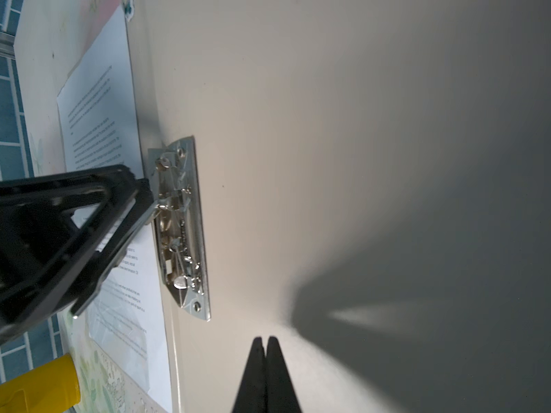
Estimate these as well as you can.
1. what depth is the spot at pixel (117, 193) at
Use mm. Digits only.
124
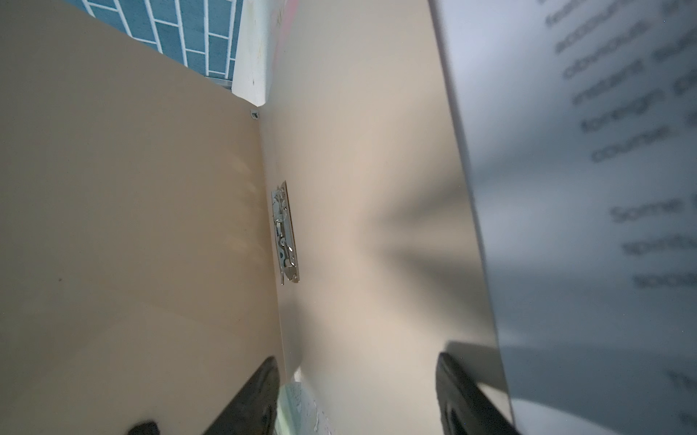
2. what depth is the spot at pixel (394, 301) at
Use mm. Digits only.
111
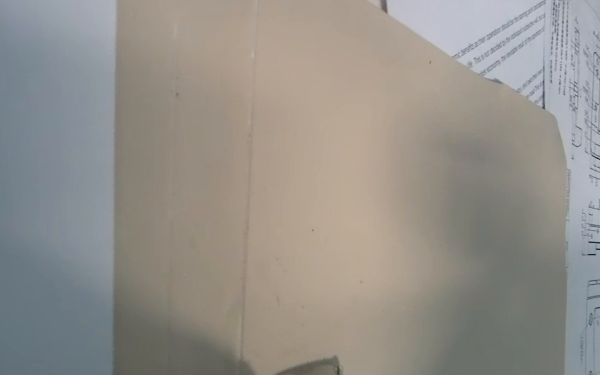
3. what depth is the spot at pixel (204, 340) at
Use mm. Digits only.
84
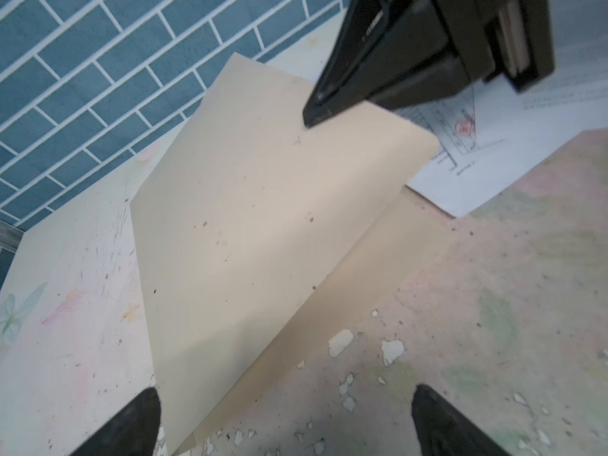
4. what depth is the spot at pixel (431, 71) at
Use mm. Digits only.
117
